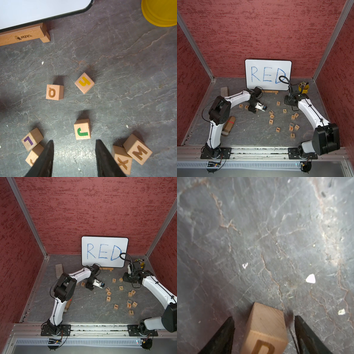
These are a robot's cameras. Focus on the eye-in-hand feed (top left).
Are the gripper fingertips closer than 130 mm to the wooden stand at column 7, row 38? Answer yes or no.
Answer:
no
